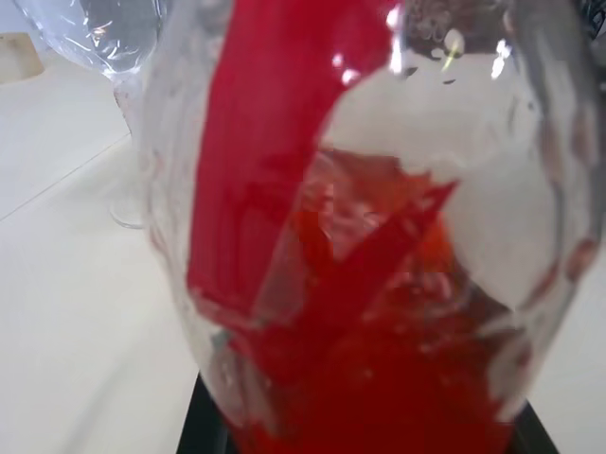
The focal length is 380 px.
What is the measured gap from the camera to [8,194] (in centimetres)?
29.5

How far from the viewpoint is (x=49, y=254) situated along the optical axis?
22.8 cm

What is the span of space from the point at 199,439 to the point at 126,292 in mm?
153

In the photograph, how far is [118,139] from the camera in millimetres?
368

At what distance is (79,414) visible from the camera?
0.146 m

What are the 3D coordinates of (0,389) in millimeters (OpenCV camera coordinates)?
(-129, 69, 158)

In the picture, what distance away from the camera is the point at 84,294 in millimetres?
198

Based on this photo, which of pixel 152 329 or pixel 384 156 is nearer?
pixel 152 329

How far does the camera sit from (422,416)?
0.216 ft

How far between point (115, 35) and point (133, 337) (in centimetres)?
15.0

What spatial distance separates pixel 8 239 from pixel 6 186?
0.090 m

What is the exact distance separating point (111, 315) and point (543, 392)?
0.194 metres

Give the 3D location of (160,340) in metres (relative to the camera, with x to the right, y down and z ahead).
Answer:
(-0.066, 0.052, 0.171)

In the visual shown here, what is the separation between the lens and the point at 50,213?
267 mm

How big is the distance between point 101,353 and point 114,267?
59mm

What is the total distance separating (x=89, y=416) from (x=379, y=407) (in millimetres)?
133

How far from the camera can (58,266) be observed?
218 millimetres

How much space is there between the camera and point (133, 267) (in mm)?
212

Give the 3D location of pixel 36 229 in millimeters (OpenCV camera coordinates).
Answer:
(-182, 1, 251)

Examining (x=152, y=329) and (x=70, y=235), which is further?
(x=70, y=235)
